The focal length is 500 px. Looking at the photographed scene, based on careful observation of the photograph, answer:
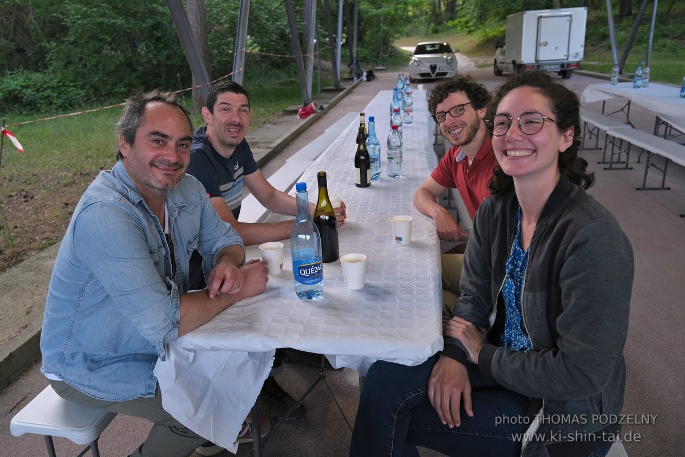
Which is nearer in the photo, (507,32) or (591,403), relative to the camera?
(591,403)

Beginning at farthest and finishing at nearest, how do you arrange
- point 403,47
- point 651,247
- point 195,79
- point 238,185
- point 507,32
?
point 403,47
point 507,32
point 195,79
point 651,247
point 238,185

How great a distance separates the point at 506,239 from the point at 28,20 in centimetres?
1946

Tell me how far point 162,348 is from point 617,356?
123 centimetres

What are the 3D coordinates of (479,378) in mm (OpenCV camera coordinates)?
(425, 464, 1547)

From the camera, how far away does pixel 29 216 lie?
5391mm

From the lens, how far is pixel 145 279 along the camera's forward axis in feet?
4.55

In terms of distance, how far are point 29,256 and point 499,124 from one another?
4.21 meters

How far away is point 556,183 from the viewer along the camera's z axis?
1.47 meters

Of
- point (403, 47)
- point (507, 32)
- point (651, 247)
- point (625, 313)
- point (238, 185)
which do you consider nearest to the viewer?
point (625, 313)

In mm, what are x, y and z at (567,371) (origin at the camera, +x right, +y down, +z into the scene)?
(583, 369, 1292)

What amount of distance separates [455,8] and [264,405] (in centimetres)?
4891

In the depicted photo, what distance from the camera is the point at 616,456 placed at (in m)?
1.46

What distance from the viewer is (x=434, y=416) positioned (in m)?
1.48

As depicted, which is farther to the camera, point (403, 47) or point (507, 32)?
point (403, 47)

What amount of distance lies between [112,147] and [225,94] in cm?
725

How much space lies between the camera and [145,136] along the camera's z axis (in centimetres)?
159

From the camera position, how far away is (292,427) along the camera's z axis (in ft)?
7.46

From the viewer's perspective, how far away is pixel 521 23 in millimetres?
15188

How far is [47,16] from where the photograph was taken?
16328 mm

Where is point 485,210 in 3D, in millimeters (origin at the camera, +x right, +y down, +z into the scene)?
(483, -61, 1688)

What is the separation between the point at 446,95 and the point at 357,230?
1.01 m
